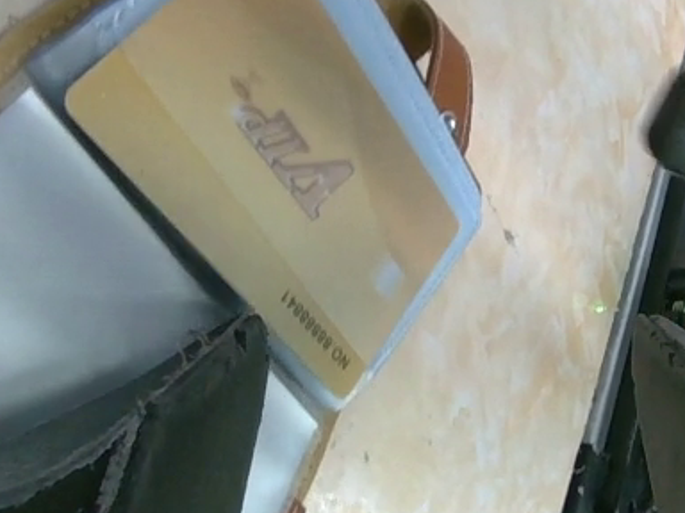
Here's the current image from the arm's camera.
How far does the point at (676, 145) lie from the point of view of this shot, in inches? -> 4.0 inches
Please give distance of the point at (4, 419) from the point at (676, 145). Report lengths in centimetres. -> 10.3 centimetres
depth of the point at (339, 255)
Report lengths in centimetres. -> 16.5 centimetres
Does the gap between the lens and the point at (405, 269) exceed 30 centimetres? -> no
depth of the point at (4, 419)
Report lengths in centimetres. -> 11.7 centimetres
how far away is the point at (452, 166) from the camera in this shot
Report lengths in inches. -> 7.6 inches
